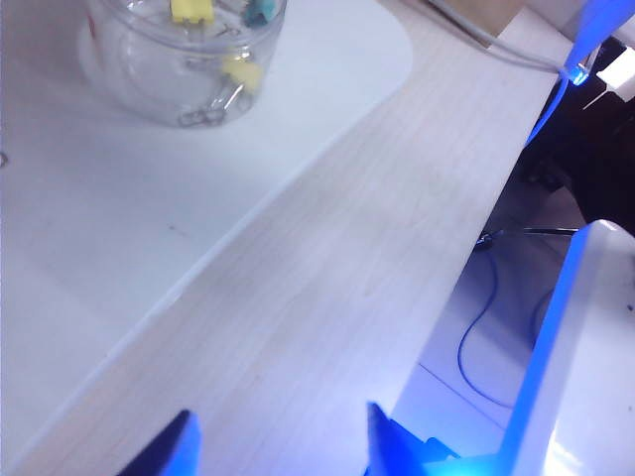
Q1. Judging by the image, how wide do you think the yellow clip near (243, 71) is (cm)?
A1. About 2.6 centimetres.

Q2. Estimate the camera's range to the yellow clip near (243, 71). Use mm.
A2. Roughly 292 millimetres.

